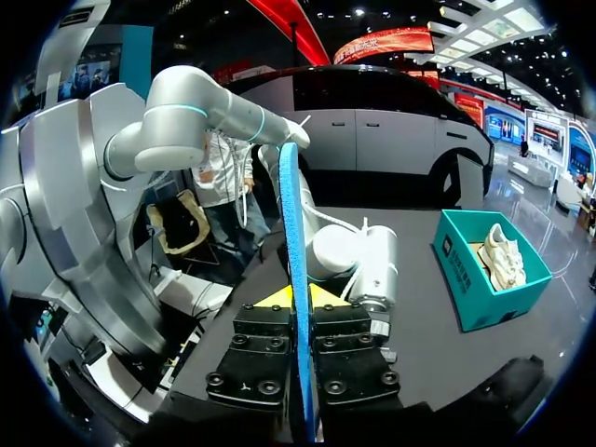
1. Would you say the surface at 183,213 or the surface at 259,76 is farther from the camera?
The surface at 259,76
2. What is the distance between the surface at 183,213 and the surface at 328,290, measured point to point? Report lengths in feet.
Roughly 6.2 feet
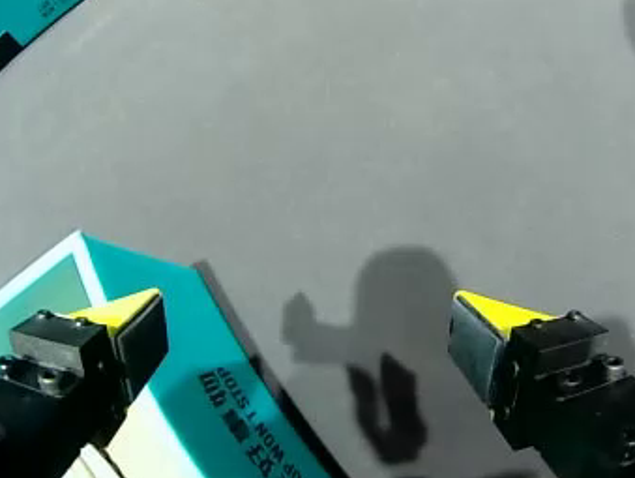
3. Would you say the surface at 38,92 or the surface at 517,289 is farther from the camera?
The surface at 38,92
4. What is the distance between the surface at 388,40 and the surface at 517,289, measured point to point? Report lengths in feet.
Roughly 0.8 feet
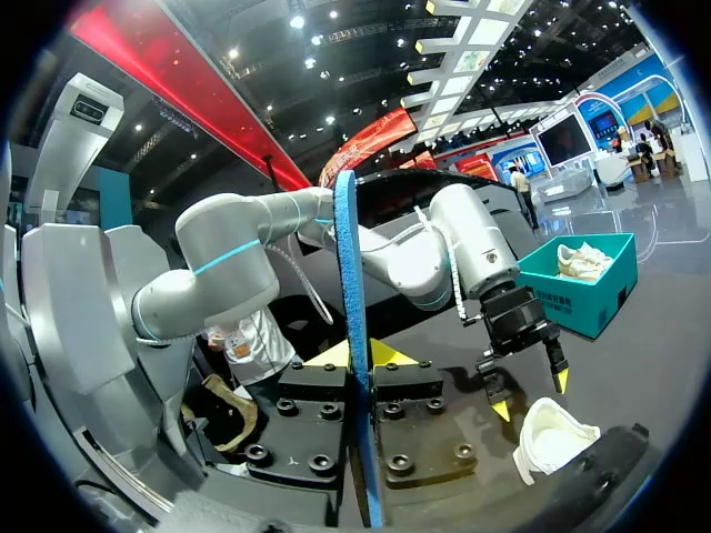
5. Would you say the surface at 251,380 or the surface at 421,426 is farther from the camera?
The surface at 251,380
6. What is the distance between the surface at 251,380 and the surface at 489,111, measured point to point? Report lengths in feet.
Roughly 29.8 feet
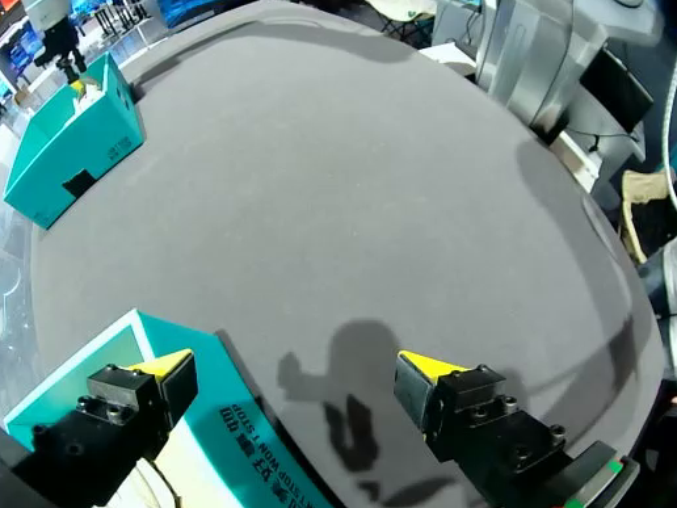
7. Would you say the surface at 71,221 or the surface at 433,327 is farther from the camera?
The surface at 71,221
8. What is the distance between the surface at 310,181 and the surface at 101,190, measured point to point? Report lengths in feet.
Roughly 1.3 feet
